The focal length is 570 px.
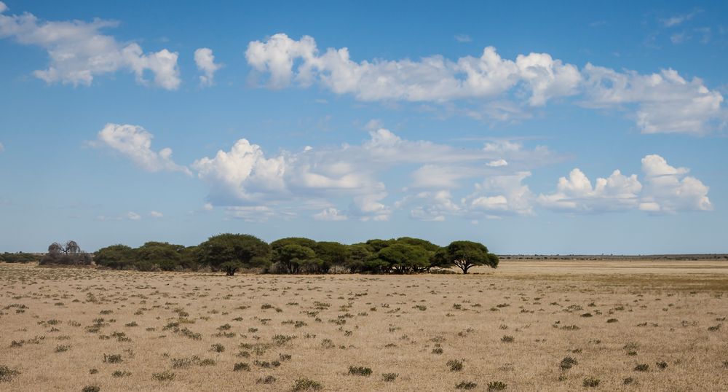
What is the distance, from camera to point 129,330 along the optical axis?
25125mm

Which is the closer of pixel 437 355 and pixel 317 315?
pixel 437 355

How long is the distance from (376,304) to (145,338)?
759 inches

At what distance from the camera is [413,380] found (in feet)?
51.3

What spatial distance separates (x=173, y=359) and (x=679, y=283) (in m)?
62.8

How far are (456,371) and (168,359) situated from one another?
365 inches

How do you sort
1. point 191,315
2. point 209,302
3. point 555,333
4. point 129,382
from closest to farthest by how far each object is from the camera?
point 129,382 < point 555,333 < point 191,315 < point 209,302

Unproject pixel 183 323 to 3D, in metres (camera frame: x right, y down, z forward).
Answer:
(-8.84, 6.24, 27.66)

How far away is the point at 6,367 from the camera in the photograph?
1659cm

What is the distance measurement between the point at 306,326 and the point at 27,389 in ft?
45.2

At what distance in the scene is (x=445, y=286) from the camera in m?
61.6

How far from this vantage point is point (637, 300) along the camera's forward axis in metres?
40.7

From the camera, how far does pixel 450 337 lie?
2341 centimetres

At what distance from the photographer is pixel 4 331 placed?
80.7 ft

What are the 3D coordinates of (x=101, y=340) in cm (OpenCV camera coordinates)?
(-1033, 569, 2228)

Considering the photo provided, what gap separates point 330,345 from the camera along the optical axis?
21172 mm

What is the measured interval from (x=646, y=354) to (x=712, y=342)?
403 cm

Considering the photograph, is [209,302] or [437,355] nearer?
[437,355]

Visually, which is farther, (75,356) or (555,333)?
(555,333)

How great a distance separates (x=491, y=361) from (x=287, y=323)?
12.5 m

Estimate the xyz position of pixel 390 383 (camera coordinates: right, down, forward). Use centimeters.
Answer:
(72, 508, 1533)

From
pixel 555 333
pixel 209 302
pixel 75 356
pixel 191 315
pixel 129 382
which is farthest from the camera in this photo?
pixel 209 302

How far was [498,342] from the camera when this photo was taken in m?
22.0
